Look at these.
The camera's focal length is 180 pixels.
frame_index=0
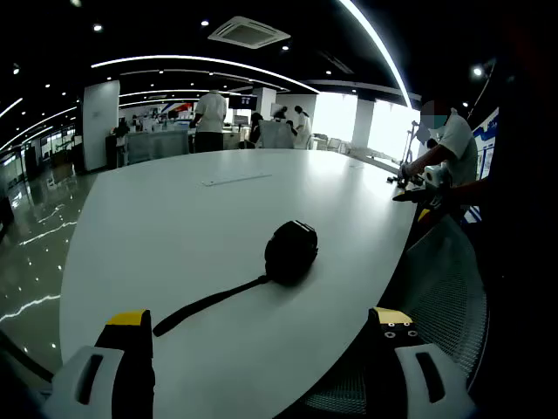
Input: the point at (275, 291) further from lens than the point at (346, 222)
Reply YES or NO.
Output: NO.
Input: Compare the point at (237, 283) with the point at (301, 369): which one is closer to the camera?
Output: The point at (301, 369).
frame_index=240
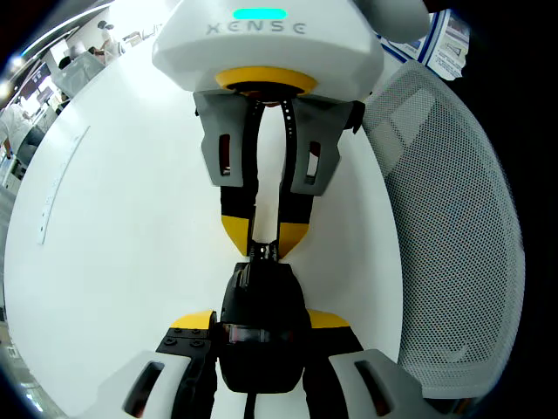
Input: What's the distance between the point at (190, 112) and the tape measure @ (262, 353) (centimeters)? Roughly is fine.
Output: Roughly 31 centimeters.
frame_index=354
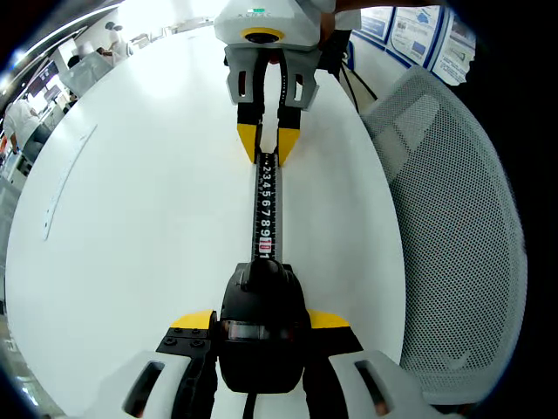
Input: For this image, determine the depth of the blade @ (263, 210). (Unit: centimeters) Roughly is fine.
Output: Roughly 18 centimeters.
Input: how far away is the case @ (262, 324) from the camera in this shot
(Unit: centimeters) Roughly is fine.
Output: Roughly 7 centimeters.
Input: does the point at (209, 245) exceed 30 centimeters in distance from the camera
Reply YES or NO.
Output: NO.
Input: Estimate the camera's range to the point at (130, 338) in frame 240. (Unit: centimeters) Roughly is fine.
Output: Roughly 13 centimeters.
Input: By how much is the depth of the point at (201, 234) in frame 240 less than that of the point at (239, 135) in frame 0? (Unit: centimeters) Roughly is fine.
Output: 340 centimeters.
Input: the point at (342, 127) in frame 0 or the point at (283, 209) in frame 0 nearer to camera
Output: The point at (283, 209) in frame 0.
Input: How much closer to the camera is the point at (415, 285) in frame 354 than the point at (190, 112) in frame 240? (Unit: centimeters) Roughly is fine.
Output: 7 centimeters.
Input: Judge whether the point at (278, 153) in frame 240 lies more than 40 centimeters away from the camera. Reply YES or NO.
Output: NO.
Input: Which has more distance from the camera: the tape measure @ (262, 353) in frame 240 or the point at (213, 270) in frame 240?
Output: The point at (213, 270) in frame 240.
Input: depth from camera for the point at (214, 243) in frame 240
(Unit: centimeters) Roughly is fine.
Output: Roughly 17 centimeters.
